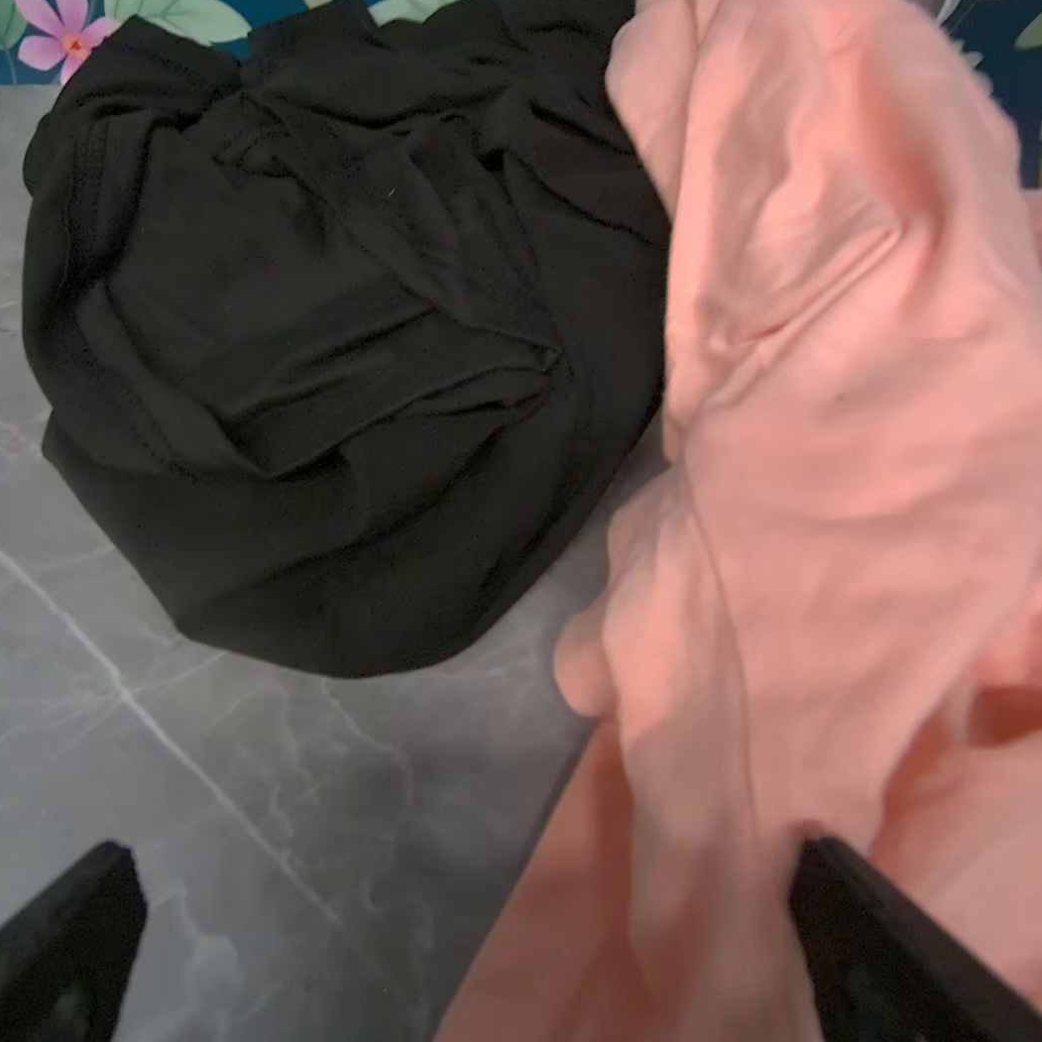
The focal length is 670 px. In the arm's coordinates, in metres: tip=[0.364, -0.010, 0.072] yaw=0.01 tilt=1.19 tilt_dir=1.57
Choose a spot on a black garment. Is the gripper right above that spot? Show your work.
Black garment: at (346, 236)
Going straight down, the gripper lands at: (455, 950)
Error right in the picture ≈ -0.039 m
Error up in the picture ≈ 0.203 m
Picture right, in the arm's axes = (cos(yaw), sin(yaw)) = (cos(0.01), sin(0.01)) = (1.000, 0.010)
Picture up, in the arm's axes = (-sin(yaw), cos(yaw)) = (-0.010, 1.000)
Move = error right · picture right + error up · picture up = -0.039 · (1.000, 0.010) + 0.203 · (-0.010, 1.000) = (-0.041, 0.203) m
Target = tip + move = (0.364, -0.010) + (-0.041, 0.203) = (0.323, 0.193) m
Length of the move = √((-0.041)² + 0.203²) = 0.207 m
Lined up (within 0.02 m)? 0.207 ≥ 0.02, so no
